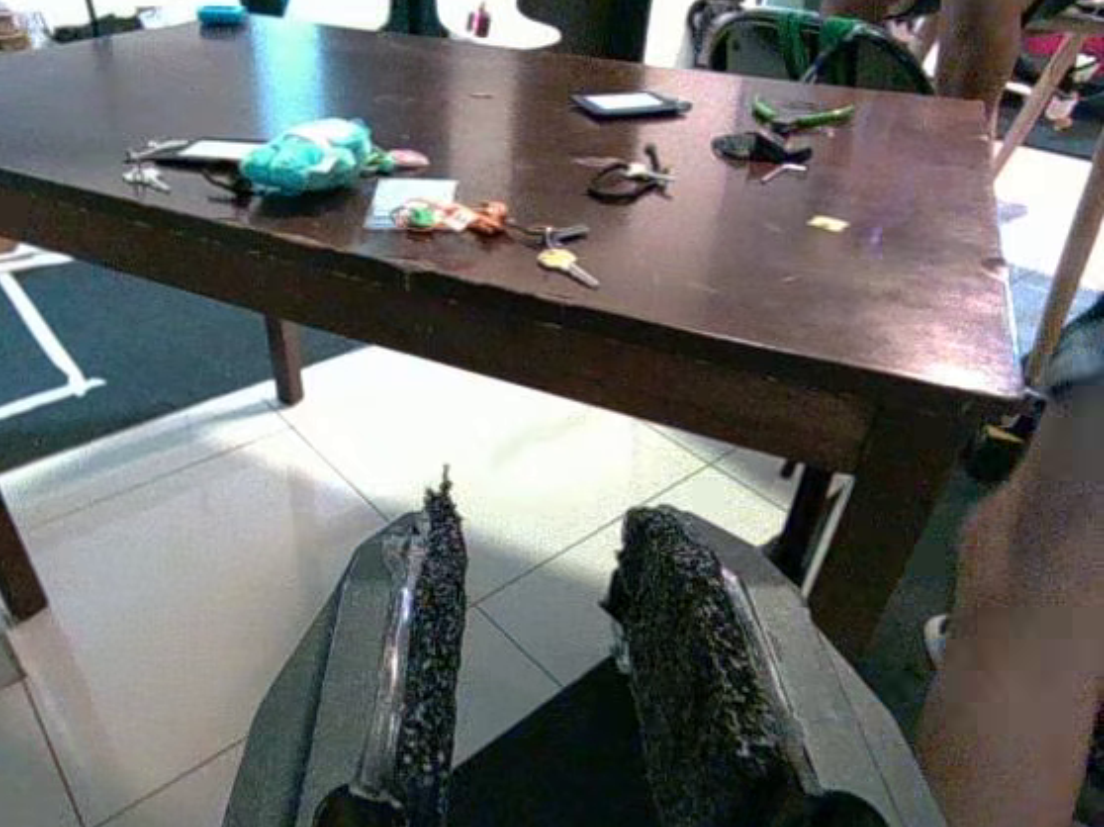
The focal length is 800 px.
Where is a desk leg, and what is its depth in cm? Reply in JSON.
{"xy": [913, 450], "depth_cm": 38.4}
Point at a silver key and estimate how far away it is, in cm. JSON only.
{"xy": [556, 260], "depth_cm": 45.6}
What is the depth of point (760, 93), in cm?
84.2
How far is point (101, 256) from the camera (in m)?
0.59
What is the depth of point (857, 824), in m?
0.06
